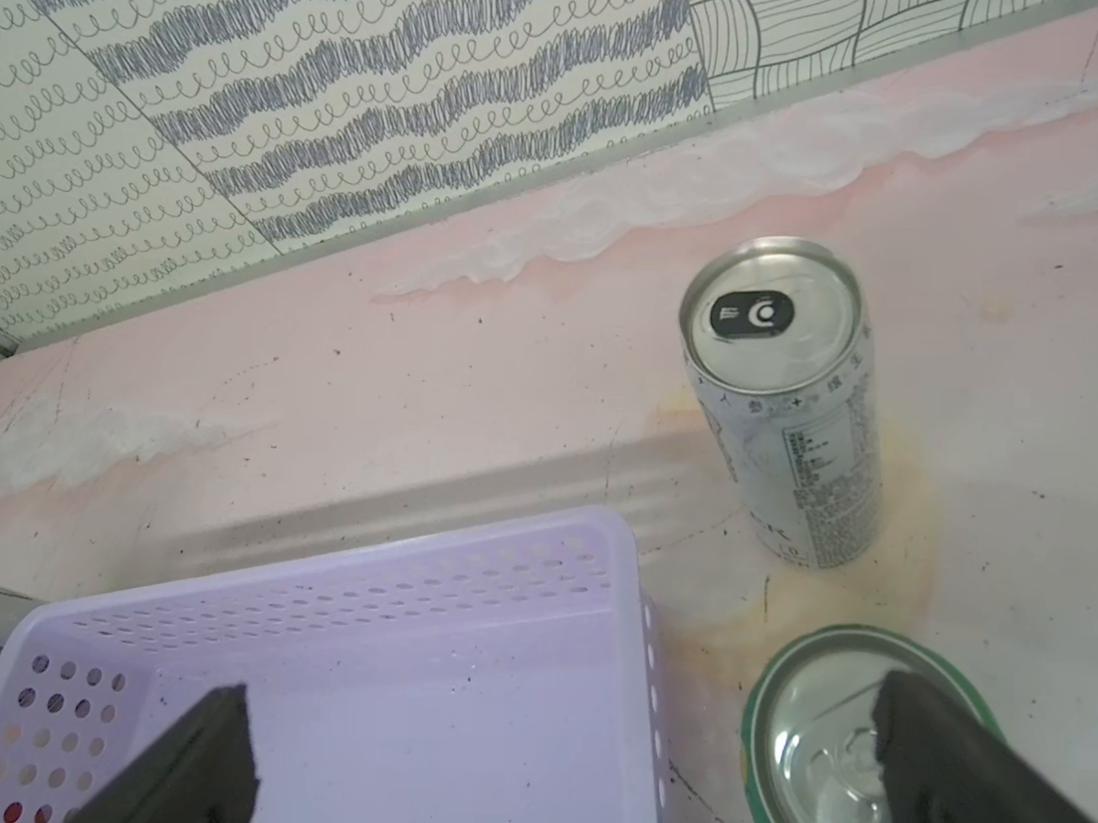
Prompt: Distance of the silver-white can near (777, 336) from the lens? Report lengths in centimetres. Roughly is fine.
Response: I'd say 20 cm.

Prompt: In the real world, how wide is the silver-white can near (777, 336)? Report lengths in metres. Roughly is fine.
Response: That'd be about 0.05 m.

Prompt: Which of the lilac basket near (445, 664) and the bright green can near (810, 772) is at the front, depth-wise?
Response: The bright green can sits closer.

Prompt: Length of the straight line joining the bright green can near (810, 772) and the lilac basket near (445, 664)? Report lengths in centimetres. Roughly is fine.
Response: About 21 cm.

